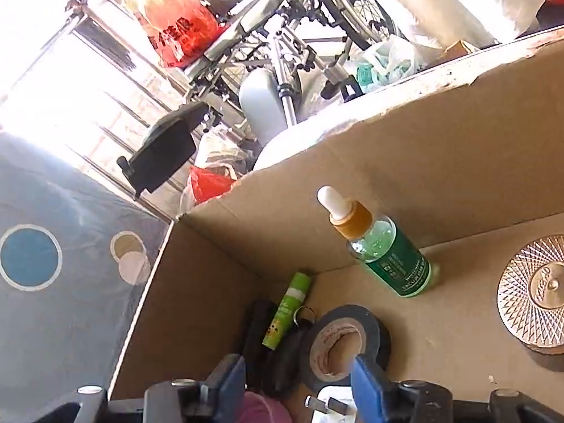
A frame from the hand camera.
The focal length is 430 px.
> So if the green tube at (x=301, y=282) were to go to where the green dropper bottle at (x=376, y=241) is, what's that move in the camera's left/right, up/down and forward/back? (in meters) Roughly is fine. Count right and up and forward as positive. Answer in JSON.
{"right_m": 0.05, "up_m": 0.03, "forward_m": -0.10}
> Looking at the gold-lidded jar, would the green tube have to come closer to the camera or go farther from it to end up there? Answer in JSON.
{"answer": "closer"}
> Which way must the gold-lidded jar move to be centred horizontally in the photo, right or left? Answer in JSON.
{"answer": "left"}
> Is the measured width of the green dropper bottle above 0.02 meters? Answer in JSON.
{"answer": true}
